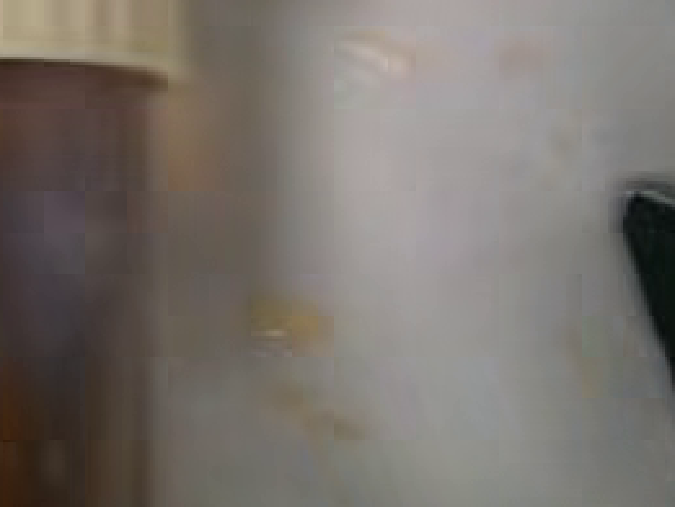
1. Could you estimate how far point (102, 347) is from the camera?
approximately 7.6 centimetres
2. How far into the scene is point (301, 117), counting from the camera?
approximately 10.5 centimetres
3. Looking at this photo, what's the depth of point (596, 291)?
approximately 10.6 centimetres
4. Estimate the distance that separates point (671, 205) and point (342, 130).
approximately 3.2 centimetres
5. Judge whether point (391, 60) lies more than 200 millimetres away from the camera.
no
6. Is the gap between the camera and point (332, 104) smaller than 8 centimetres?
no
